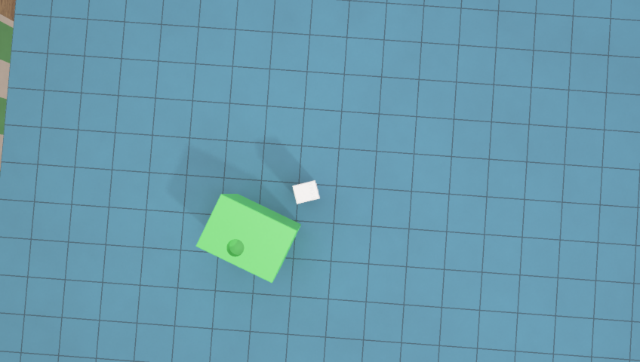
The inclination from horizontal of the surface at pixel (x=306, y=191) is 0 deg.
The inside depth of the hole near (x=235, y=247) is 1 centimetre.
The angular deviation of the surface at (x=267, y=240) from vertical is 90 deg.
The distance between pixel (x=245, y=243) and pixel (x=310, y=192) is 6 centimetres.
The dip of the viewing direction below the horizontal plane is 88 deg.
